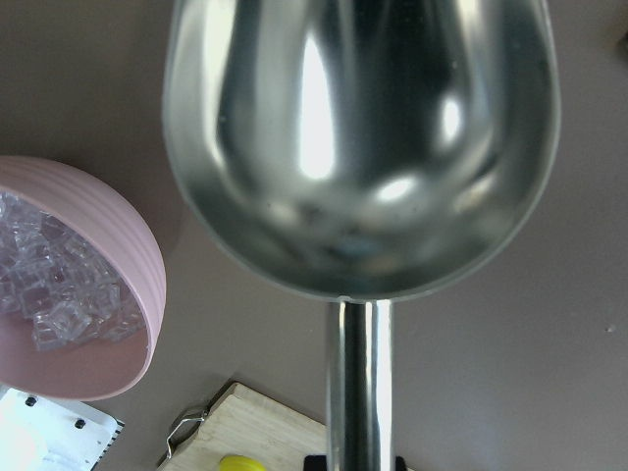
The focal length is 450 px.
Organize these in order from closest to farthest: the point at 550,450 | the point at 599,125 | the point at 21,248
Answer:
the point at 599,125, the point at 21,248, the point at 550,450

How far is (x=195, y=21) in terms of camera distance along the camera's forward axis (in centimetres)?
10.2

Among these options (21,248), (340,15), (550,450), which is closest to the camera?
(340,15)

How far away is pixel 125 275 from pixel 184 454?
1.141 feet

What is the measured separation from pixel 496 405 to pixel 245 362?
0.246 metres

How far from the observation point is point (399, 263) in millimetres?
98

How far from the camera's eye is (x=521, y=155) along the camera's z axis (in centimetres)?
11.1

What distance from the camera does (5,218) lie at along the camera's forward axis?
319 mm

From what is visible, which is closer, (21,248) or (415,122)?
(415,122)

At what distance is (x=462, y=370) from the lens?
41.6 centimetres

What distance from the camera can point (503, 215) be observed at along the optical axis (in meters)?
0.105

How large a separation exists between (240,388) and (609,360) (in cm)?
33.9

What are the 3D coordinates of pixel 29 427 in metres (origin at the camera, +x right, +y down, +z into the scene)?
(-0.338, 0.229, 0.534)

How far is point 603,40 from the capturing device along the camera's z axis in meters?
0.255

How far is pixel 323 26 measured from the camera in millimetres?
103

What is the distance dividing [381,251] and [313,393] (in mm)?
398

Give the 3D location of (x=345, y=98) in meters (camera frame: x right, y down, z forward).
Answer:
(0.007, -0.031, 0.105)

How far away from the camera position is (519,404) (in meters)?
0.431

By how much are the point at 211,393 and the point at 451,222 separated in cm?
44.5

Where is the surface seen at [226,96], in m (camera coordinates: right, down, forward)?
(-0.021, -0.032, 0.106)

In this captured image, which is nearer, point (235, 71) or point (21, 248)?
point (235, 71)

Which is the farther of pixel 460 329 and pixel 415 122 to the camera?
pixel 460 329

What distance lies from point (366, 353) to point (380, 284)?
0.015 meters
